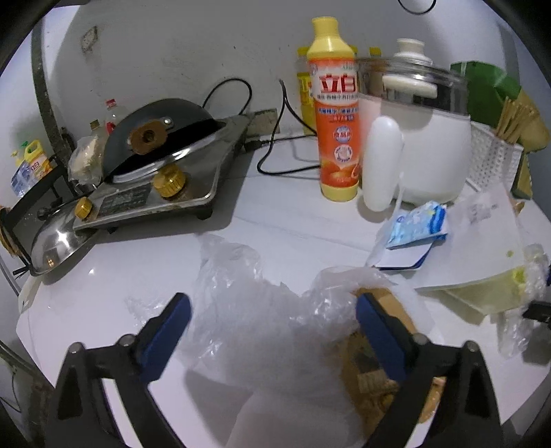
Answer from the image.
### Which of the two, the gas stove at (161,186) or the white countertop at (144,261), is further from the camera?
Out of the gas stove at (161,186) and the white countertop at (144,261), the one further from the camera is the white countertop.

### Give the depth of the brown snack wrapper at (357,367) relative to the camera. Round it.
The range from the camera to the brown snack wrapper at (357,367) is 11 cm.

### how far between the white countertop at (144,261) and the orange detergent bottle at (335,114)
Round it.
The vector from the white countertop at (144,261) to the orange detergent bottle at (335,114) has a length of 31 cm.

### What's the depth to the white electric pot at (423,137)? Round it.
From where the picture was taken, the white electric pot at (423,137) is about 16 cm away.

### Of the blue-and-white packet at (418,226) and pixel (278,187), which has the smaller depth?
Comparing the blue-and-white packet at (418,226) and pixel (278,187), the smaller distance from the camera belongs to the blue-and-white packet at (418,226).

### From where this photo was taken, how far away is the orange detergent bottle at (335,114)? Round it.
The orange detergent bottle at (335,114) lies at roughly 19 cm from the camera.

